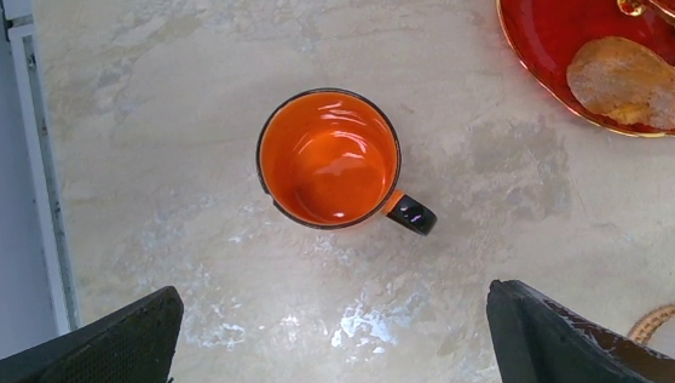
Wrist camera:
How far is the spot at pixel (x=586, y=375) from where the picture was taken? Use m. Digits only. 0.083
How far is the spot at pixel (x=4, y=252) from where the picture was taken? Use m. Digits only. 0.421
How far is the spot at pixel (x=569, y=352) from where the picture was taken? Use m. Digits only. 0.090
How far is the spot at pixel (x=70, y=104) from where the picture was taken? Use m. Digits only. 0.432
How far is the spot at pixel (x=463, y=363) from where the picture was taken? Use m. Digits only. 0.377
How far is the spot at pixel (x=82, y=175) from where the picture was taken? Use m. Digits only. 0.423
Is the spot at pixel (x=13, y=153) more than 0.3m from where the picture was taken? Yes
